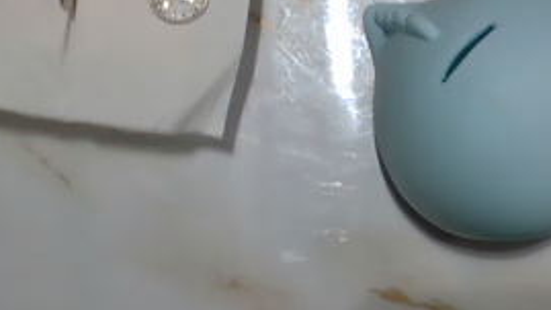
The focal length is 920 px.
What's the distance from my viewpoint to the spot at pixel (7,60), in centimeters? 38.8 centimeters or so.
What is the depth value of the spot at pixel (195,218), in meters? Looks like 0.431 meters.
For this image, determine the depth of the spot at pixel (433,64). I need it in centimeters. Somewhere near 32.8 centimeters.
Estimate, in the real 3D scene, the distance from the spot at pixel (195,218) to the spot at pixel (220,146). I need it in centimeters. I'd say 3.5 centimeters.
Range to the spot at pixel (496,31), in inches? 12.6 inches, roughly.
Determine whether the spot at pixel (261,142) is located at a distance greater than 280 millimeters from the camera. Yes.
